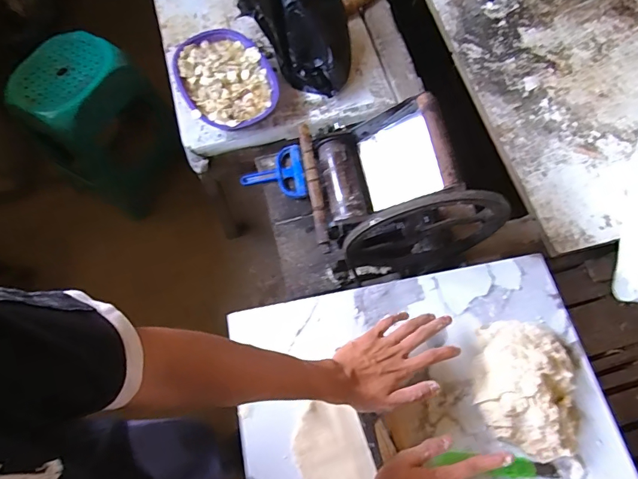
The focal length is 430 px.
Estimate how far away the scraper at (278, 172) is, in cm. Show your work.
Edges: (239, 179), (305, 179)
True size ≈ 15.1 cm
Size in the image = 305 − 239 = 66 px
Depth = focal length × true size ÷ size in the image = 430 × 15.1 ÷ 66 = 98.4 cm
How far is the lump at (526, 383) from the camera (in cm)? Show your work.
Edges: (530, 322), (531, 459)
True size ≈ 18.2 cm
Size in the image = √((531 − 530)² + (459 − 322)²) = 137 px
Depth = focal length × true size ÷ size in the image = 430 × 18.2 ÷ 137 = 57.1 cm
